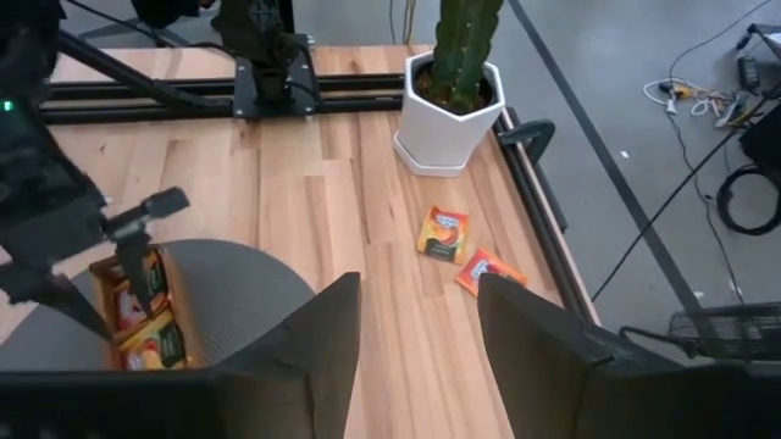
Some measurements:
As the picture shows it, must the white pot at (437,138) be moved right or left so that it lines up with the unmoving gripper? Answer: left
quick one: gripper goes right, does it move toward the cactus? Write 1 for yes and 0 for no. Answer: 1
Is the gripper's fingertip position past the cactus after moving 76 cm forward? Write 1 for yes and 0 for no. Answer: 1
